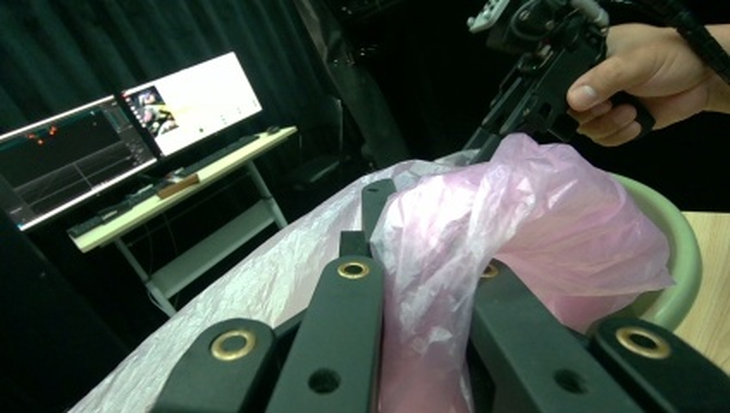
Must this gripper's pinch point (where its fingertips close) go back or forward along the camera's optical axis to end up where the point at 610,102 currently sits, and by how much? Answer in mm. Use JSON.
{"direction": "forward", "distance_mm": 150}

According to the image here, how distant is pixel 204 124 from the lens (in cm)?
191.6

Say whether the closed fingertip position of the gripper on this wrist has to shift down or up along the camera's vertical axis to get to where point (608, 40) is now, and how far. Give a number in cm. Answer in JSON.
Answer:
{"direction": "up", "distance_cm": 12.3}

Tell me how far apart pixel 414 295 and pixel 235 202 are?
2.180m

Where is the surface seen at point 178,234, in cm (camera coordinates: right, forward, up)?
(-97.4, 193.9, -14.6)

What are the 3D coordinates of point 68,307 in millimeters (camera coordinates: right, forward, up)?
(-1066, 1328, -360)

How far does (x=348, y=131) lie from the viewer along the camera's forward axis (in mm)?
2080

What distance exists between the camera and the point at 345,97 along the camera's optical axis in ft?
5.185

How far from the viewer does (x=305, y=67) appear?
2.538m

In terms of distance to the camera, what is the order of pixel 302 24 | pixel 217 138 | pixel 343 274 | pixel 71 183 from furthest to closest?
pixel 302 24, pixel 217 138, pixel 71 183, pixel 343 274

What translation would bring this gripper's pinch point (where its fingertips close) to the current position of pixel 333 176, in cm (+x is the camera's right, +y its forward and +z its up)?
(-18.8, 197.0, 17.7)

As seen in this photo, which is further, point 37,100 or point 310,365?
point 37,100

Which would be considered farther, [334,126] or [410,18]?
[334,126]

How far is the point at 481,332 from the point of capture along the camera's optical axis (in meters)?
0.065

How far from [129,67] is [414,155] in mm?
1501

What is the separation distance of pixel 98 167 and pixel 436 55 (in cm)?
150.2

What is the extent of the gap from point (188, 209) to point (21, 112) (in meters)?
0.784

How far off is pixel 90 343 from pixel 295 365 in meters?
1.779

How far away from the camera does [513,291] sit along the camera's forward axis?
7.0cm

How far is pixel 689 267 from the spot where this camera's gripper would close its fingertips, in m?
0.156

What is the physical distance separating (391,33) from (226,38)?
129.6cm

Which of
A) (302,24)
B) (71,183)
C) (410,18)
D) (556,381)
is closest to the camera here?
(556,381)

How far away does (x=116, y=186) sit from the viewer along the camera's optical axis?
1.675 metres

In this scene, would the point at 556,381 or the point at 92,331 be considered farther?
the point at 92,331

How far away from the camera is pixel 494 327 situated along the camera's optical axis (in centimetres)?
6.1

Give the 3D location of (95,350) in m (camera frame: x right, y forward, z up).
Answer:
(-1.040, 1.428, -0.553)

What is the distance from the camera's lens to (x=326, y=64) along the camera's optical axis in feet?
5.045
